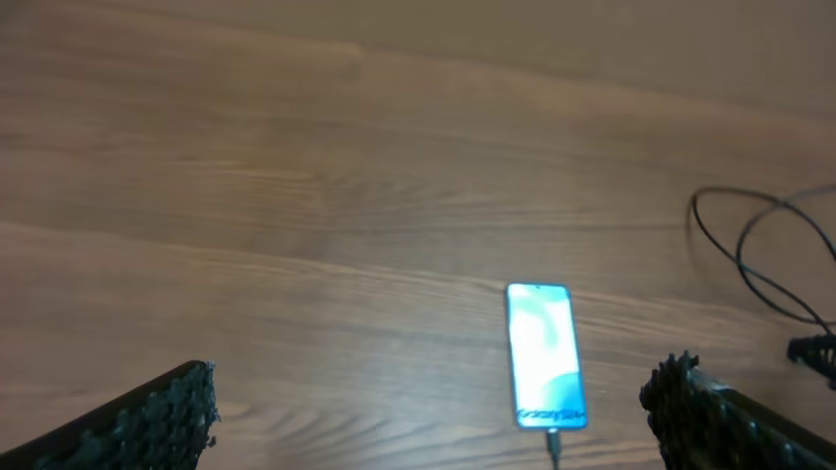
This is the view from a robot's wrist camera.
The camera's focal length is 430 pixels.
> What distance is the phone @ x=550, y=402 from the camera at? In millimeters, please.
Estimated at 446 millimeters.
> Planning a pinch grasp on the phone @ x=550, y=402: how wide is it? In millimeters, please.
I'd estimate 79 millimeters.
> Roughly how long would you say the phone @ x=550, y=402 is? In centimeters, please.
15.7 centimeters end to end.
